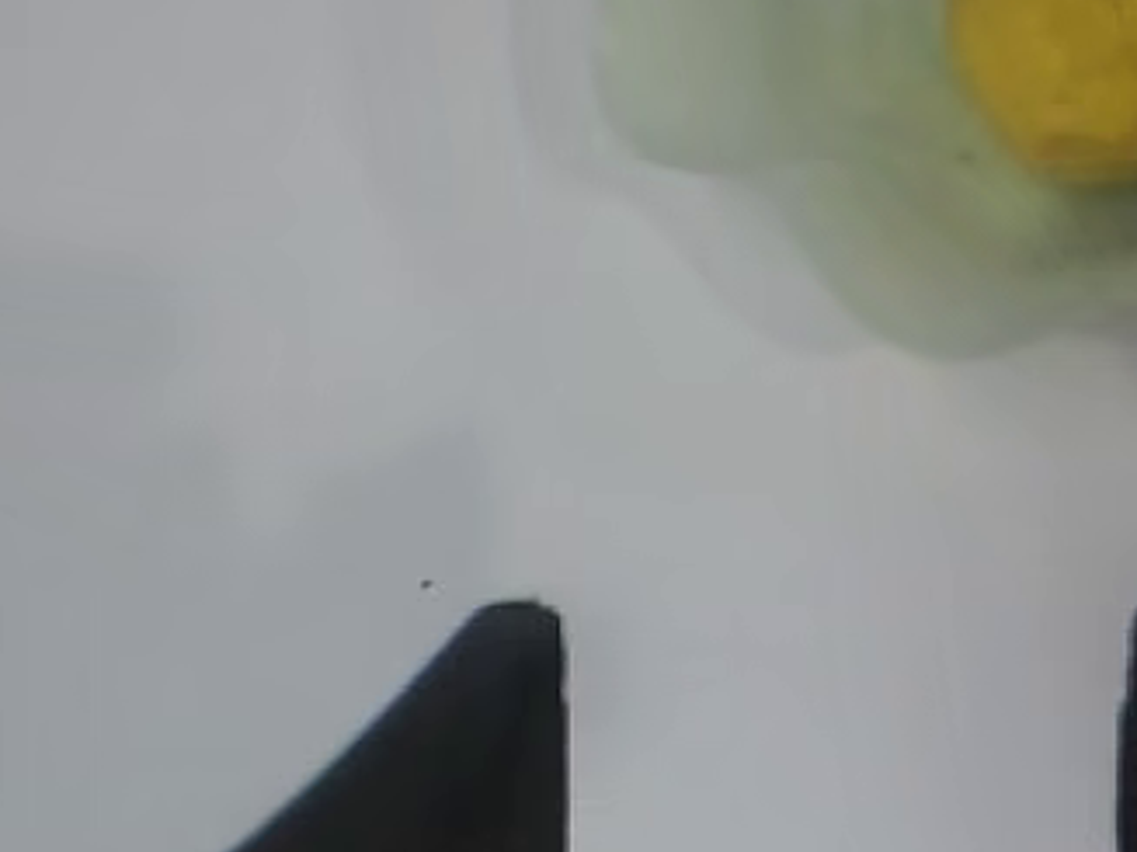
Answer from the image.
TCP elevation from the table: 208 mm
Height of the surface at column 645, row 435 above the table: 0 mm
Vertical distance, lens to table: 331 mm
